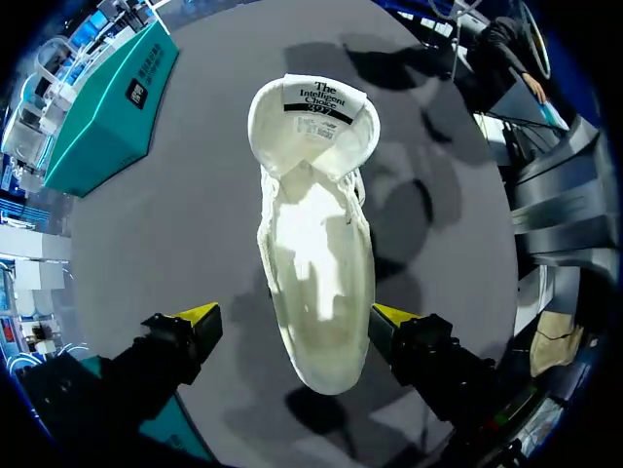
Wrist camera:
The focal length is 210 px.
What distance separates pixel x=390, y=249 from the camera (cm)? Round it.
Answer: 23 cm
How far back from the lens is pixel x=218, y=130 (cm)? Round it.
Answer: 26 cm
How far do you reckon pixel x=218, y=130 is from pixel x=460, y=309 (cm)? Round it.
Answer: 44 cm
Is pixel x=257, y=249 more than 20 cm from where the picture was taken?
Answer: yes
